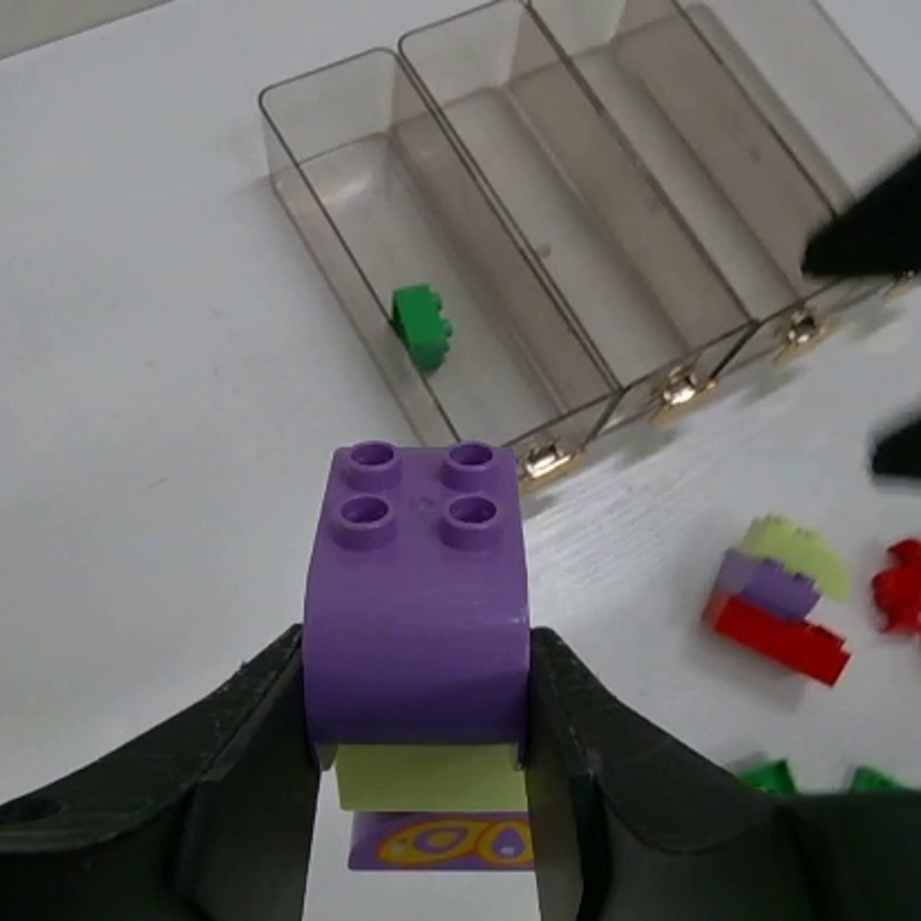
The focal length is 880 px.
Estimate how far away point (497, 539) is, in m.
0.133
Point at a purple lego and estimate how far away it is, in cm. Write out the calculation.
Location: (414, 604)
Edge pixels: (307, 594), (526, 594)
Size in pixels = 526 - 307 = 219 px
Actual size ~ 3.1 cm
Depth = focal length * actual size / size in pixels = 880 * 3.1 / 219 = 12.5 cm
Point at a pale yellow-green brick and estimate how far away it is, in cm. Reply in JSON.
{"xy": [381, 776], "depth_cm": 15.2}
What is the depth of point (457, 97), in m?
0.513
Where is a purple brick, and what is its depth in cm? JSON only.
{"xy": [390, 839], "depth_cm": 16.7}
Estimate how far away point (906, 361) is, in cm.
50.0
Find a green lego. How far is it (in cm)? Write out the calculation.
Location: (419, 323)
Edge pixels: (406, 286), (438, 367)
Size in pixels = sqrt((438 - 406)**2 + (367 - 286)**2) = 87 px
Actual size ~ 4.4 cm
Depth = focal length * actual size / size in pixels = 880 * 4.4 / 87 = 44.5 cm
